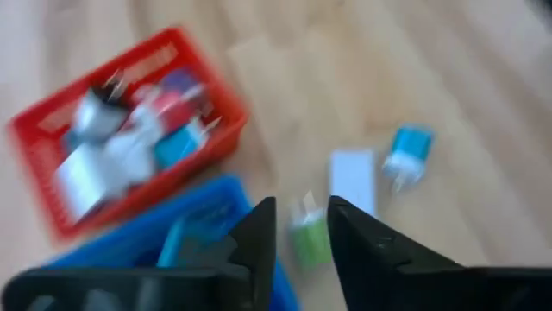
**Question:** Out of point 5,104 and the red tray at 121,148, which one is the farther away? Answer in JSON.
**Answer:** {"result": "point 5,104"}

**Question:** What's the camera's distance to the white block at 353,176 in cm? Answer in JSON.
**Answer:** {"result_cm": 22.5}

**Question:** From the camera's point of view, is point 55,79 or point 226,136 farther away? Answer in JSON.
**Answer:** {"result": "point 55,79"}

